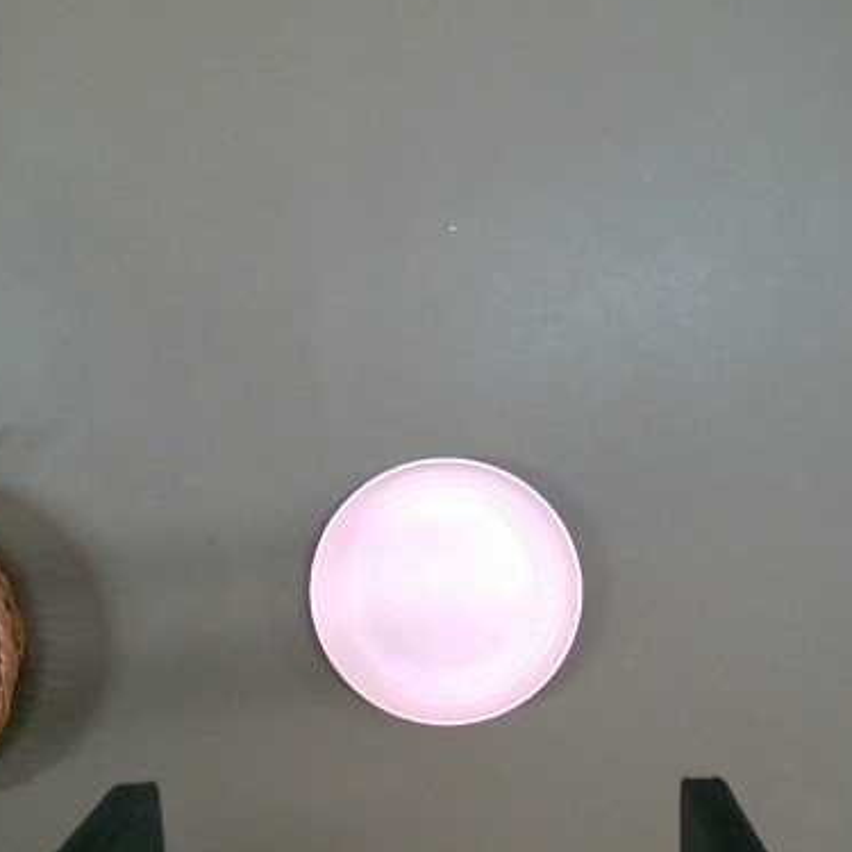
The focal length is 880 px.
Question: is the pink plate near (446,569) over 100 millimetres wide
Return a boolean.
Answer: true

